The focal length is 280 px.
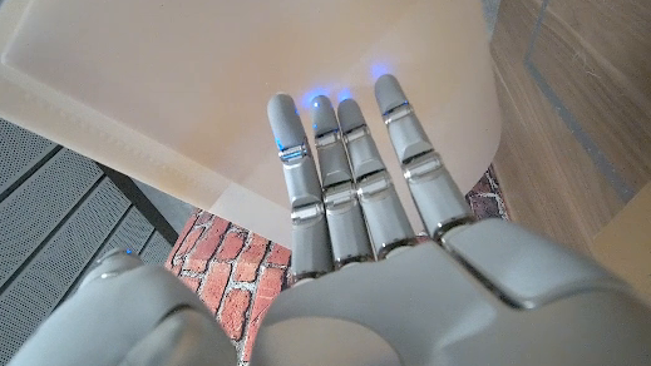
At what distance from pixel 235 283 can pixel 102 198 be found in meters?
1.010

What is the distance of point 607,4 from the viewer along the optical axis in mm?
380

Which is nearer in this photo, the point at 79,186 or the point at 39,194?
the point at 39,194

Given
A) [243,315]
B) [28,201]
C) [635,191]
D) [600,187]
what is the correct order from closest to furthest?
1. [635,191]
2. [600,187]
3. [243,315]
4. [28,201]

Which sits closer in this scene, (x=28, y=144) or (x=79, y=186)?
(x=28, y=144)

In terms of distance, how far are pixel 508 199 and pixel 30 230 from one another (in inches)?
60.08

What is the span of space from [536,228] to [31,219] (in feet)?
5.016

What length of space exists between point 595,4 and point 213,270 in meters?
0.794

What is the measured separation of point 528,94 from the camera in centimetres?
57.2

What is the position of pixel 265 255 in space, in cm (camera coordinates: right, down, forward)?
(-14.7, 16.1, 66.2)

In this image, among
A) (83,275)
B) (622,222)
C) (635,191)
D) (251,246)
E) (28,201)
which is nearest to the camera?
(622,222)

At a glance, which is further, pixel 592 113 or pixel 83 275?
pixel 83 275

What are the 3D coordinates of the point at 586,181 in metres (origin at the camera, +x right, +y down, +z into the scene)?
(0.362, -0.001, 0.405)

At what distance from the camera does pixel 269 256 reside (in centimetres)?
65.9

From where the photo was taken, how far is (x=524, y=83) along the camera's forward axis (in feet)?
1.928

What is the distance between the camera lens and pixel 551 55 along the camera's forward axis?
19.69 inches

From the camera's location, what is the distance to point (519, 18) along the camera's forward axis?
2.017ft

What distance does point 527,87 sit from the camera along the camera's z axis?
57.8 centimetres

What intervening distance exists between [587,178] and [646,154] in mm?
90

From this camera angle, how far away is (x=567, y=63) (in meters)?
0.455

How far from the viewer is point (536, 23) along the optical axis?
0.553m

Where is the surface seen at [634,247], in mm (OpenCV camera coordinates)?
(258, 50, 243)

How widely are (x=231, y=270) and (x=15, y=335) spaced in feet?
3.088
